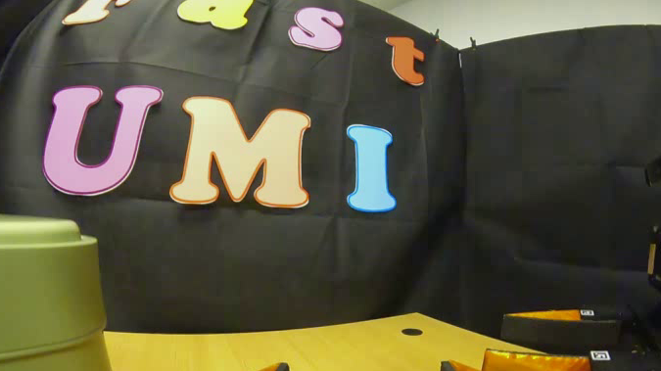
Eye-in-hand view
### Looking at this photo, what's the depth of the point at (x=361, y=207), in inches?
34.1

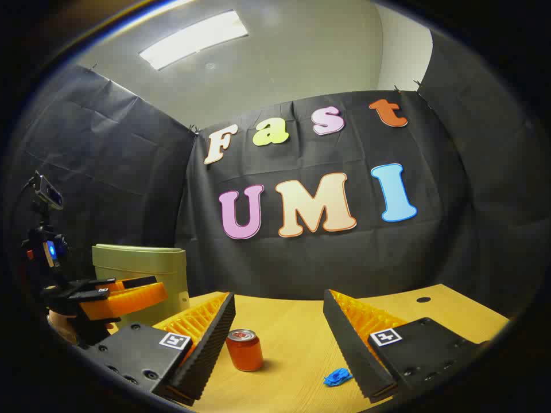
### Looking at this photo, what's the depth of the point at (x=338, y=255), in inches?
28.4

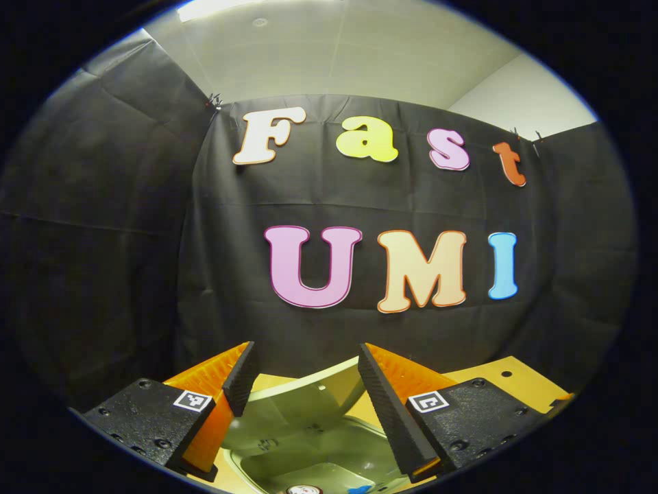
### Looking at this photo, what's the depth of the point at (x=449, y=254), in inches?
26.6

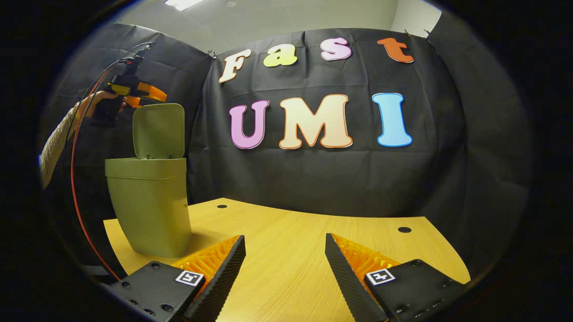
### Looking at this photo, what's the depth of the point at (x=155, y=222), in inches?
10.2

